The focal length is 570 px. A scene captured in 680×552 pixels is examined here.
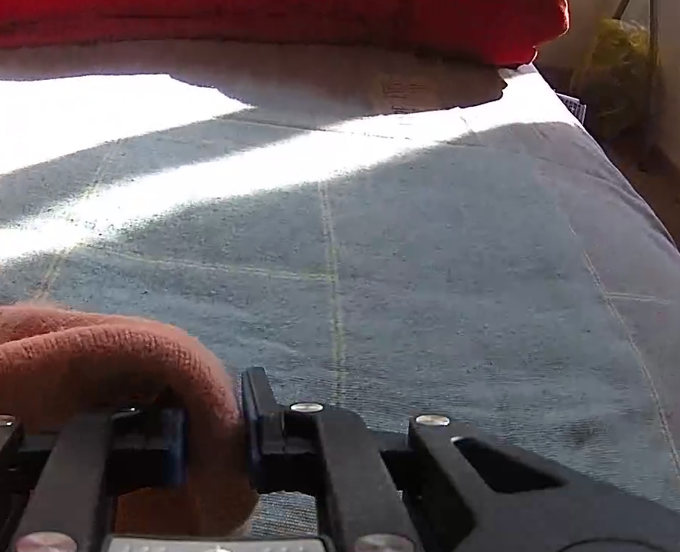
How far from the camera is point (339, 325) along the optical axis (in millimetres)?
305

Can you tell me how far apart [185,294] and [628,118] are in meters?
2.041

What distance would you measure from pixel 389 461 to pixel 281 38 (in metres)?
0.633

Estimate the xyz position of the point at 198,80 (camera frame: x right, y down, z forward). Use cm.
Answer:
(-13.2, -19.0, 52.4)

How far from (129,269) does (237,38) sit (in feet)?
1.391

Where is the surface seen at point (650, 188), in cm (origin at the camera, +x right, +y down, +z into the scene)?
(104.9, -26.8, 170.4)

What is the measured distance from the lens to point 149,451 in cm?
8.7

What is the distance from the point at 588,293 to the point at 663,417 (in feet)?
0.344

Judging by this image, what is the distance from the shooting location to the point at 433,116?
540 millimetres

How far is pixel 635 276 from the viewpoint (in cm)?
39.7

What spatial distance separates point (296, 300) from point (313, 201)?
0.334 feet

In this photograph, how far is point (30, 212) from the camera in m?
0.328

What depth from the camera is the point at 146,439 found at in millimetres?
90

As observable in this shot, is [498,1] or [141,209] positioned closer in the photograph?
[141,209]

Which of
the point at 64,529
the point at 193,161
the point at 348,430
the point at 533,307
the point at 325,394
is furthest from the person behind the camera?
the point at 193,161

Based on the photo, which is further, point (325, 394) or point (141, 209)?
point (141, 209)

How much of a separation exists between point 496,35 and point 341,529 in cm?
69.8

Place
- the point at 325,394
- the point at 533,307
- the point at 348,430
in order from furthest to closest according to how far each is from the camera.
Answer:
the point at 533,307, the point at 325,394, the point at 348,430

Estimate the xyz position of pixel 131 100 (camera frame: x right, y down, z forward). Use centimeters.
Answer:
(-18.2, -15.7, 47.2)

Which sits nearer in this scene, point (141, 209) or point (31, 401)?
point (31, 401)

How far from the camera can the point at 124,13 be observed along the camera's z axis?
0.591 m

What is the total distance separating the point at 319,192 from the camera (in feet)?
1.323

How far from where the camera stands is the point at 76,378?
0.109m
